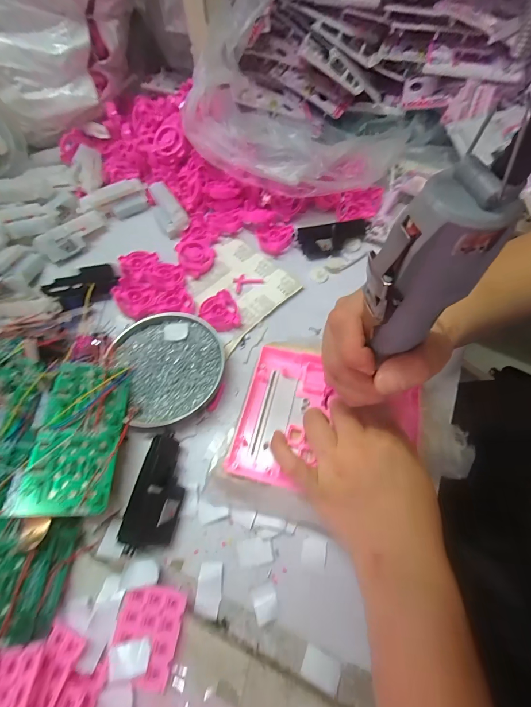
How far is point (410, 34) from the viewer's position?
20.85 inches

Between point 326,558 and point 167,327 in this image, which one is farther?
point 167,327

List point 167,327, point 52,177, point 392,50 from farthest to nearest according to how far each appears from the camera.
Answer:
1. point 392,50
2. point 52,177
3. point 167,327

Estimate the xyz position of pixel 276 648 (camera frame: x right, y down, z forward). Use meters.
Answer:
(0.009, 0.237, 0.260)

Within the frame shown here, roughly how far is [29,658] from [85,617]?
0.130 ft

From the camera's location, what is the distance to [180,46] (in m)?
0.55

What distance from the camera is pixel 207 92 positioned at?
1.511 ft

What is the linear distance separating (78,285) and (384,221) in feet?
1.40

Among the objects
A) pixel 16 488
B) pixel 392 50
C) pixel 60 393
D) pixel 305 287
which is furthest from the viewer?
pixel 392 50

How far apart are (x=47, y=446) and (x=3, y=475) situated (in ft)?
0.12

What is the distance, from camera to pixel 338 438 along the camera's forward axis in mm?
245

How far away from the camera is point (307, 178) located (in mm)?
433

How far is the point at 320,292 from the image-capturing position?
431 mm

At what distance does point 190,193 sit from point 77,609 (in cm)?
49.8

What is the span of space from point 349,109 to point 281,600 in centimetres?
73.7

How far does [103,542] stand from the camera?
0.29 meters

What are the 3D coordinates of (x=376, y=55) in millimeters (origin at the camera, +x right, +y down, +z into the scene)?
(189, -508, 551)

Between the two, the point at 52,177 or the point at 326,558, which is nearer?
the point at 326,558

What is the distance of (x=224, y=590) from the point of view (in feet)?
0.91

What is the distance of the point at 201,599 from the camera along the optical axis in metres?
0.27

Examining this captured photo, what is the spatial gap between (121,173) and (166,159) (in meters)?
0.07

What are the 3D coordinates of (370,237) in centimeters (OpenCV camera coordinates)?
(14.8, -16.5, 45.8)

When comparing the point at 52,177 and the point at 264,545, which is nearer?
the point at 264,545
